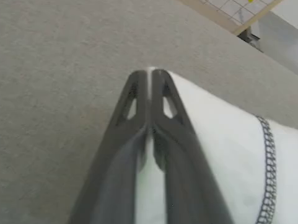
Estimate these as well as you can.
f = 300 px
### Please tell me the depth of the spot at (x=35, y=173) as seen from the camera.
~19.1 cm.

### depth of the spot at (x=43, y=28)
~23.3 cm.

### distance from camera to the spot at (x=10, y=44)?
~21.5 cm.

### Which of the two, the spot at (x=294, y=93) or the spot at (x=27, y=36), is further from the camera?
The spot at (x=294, y=93).

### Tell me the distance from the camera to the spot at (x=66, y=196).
~19.4 cm.

